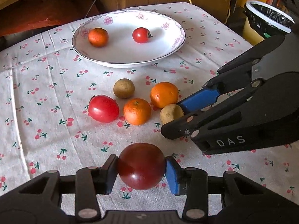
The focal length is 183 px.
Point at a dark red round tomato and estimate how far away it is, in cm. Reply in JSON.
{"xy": [141, 166], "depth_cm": 13.1}
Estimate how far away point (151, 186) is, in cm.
13.6
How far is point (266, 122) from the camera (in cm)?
7.4
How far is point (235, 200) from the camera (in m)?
0.063
